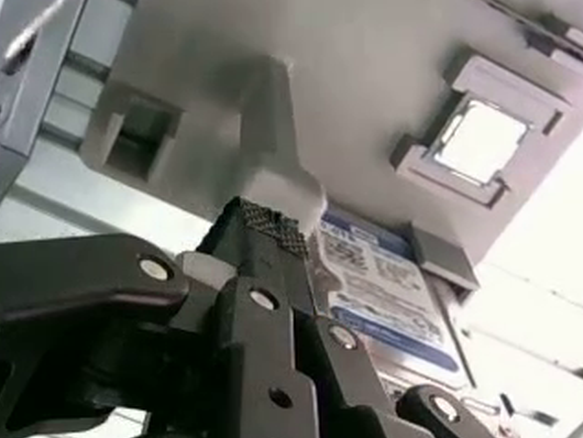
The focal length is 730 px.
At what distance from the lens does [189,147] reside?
368 millimetres

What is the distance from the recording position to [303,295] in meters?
0.142

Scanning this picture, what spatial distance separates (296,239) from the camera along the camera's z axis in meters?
0.168

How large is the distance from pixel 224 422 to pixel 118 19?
0.295 metres

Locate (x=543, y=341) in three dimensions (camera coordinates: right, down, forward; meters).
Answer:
(0.149, 0.074, 0.446)

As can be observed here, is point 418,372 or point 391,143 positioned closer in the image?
point 418,372

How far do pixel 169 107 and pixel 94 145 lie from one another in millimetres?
43

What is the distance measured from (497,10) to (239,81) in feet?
0.394

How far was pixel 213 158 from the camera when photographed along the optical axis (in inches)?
14.62

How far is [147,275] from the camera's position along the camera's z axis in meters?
0.112

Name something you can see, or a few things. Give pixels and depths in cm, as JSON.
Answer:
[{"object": "disk", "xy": [393, 286], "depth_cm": 33.0}, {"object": "holder", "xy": [396, 15], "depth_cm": 34.5}]

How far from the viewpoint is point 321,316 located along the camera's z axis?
0.137 metres

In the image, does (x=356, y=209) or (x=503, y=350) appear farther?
(x=503, y=350)

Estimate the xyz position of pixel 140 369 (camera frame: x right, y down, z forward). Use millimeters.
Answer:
(-23, 23, 109)

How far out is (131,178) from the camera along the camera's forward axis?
0.335 metres

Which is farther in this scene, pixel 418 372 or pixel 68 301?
pixel 418 372

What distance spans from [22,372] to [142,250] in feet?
0.100

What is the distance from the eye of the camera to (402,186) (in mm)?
383
